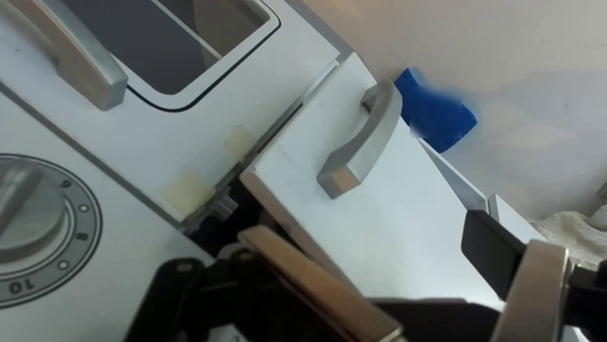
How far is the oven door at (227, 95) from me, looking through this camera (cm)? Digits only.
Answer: 23.0
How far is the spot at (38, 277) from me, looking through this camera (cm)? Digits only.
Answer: 11.7
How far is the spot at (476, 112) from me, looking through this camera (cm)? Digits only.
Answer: 43.0
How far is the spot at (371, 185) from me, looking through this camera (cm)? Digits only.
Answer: 19.3
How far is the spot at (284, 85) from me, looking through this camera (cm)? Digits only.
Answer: 27.9
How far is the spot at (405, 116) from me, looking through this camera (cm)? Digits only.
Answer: 44.2
